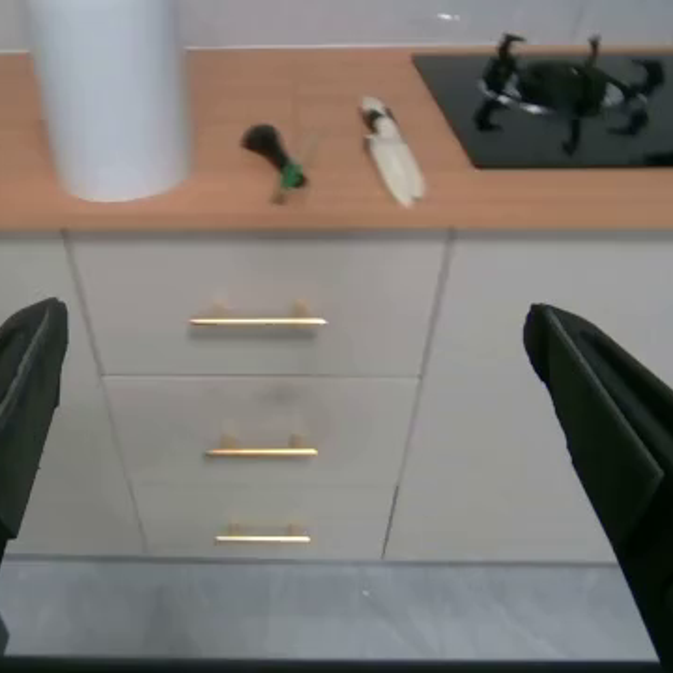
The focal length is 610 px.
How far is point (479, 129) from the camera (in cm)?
69.2
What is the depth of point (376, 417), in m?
0.759
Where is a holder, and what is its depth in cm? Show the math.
Pixel: (105, 94)
Opposite edges: (43, 104), (186, 89)
Size in the image = √((186 − 43)² + (104 − 89)²) = 144 px
Actual size ≈ 12.9 cm
Distance from the camera = focal length × actual size ÷ size in the image = 610 × 12.9 ÷ 144 = 54.6 cm
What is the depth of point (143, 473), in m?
0.842
